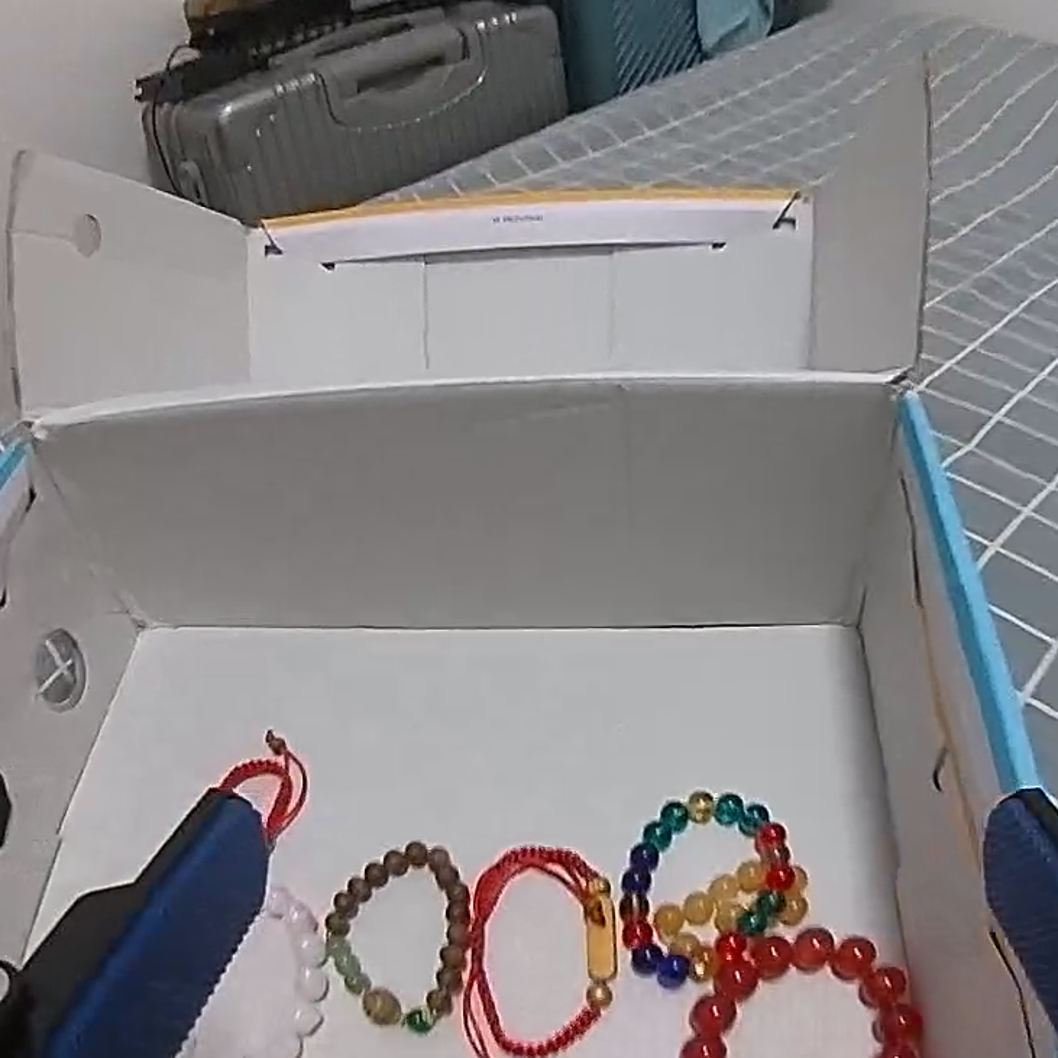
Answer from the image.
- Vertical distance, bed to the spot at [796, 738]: 0.000 m
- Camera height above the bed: 0.275 m
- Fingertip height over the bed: 0.160 m
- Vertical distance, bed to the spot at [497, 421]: 0.108 m
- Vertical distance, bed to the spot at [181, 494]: 0.082 m
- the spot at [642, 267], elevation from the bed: 0.054 m
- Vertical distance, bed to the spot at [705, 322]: 0.027 m
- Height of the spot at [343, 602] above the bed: 0.019 m
